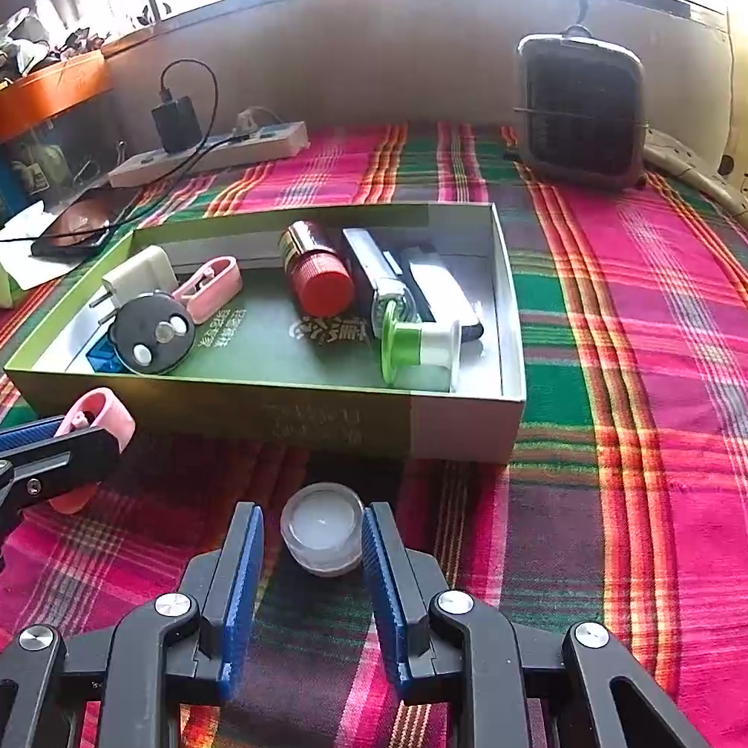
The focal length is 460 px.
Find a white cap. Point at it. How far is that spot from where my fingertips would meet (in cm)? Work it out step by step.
Where the fingertips would meet: at (311, 528), depth ≈ 12.9 cm
White cap: at (322, 527), depth ≈ 13.7 cm
Ahead = object depth - fingertip depth = 13.7 - 12.9 = 0.8 cm
Right of the fingertips ≈ 0.4 cm
Down from the fingertips ≈ 0.2 cm
Distance = √(ahead² + right² + down²) = √(0.8² + 0.4² + 0.2²) = 0.9 cm
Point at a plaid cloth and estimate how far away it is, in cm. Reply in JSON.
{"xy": [681, 424], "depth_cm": 14.7}
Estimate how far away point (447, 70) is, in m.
0.433
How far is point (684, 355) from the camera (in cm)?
17.0
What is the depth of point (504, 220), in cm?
27.9
